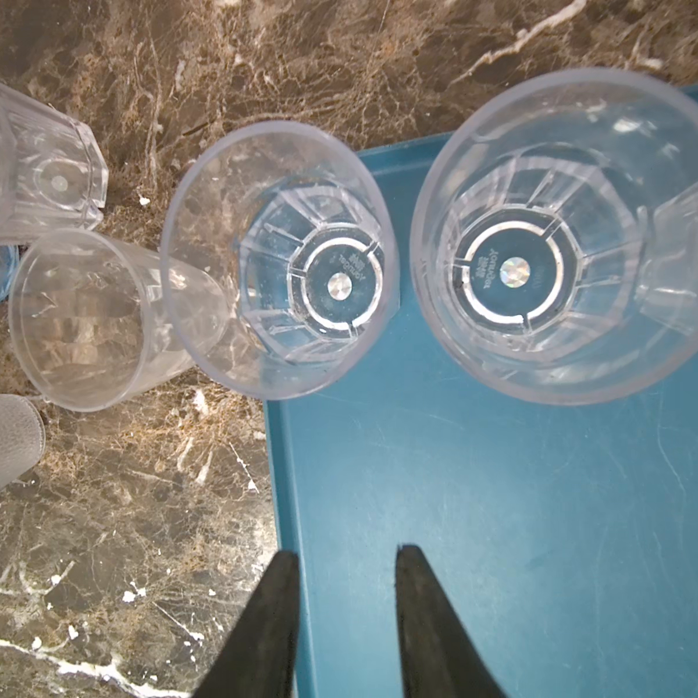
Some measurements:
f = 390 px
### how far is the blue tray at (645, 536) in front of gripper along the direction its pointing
around 2.8 in

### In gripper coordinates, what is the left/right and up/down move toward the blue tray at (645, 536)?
5.7 in right; 3.0 in down

